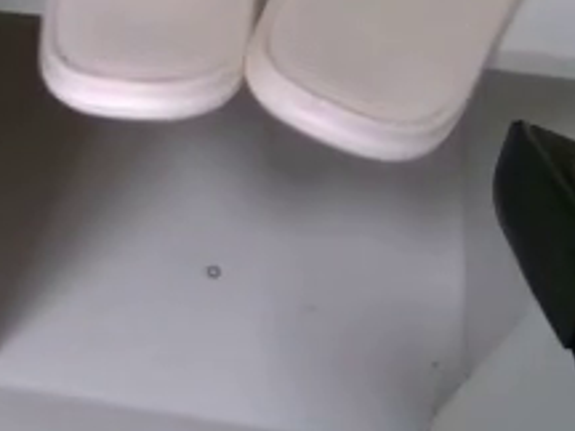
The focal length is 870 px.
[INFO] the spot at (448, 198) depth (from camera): 53.7 cm
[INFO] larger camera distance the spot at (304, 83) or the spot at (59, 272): The spot at (59, 272)
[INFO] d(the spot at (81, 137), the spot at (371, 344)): 21.7 cm
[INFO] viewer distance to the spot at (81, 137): 53.7 cm
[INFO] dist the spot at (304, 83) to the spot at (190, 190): 24.7 cm
